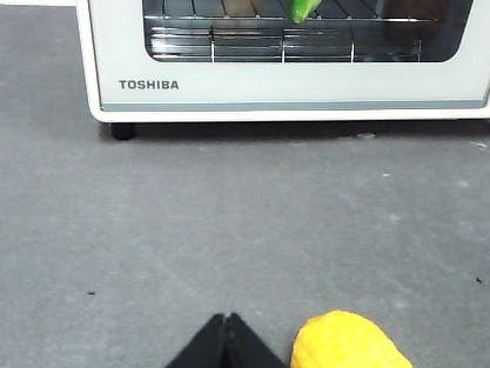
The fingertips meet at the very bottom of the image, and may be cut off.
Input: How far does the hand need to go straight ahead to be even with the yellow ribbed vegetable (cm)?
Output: 7.1 cm
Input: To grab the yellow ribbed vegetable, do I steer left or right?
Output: right
